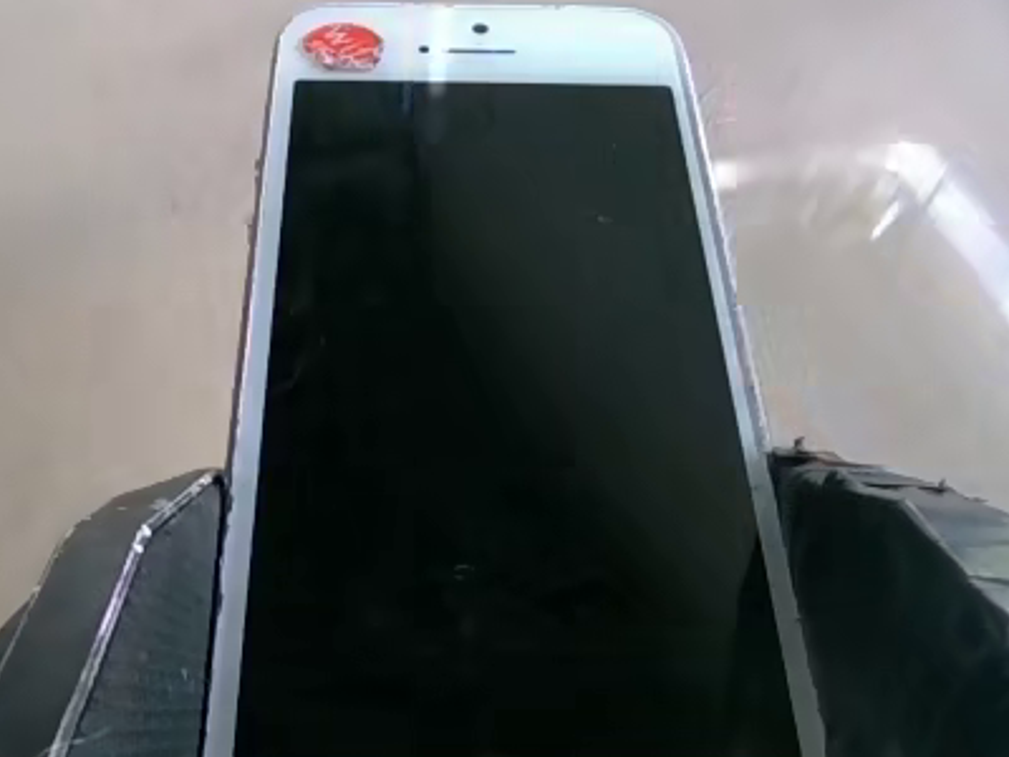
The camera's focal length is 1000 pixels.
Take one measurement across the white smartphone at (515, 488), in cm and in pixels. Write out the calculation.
Physical span: about 5.3 cm
Edges: (230, 488), (768, 488)
Apparent span = 768 - 230 = 538 px
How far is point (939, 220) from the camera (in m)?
0.189
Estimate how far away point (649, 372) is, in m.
0.107
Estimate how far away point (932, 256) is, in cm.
18.4
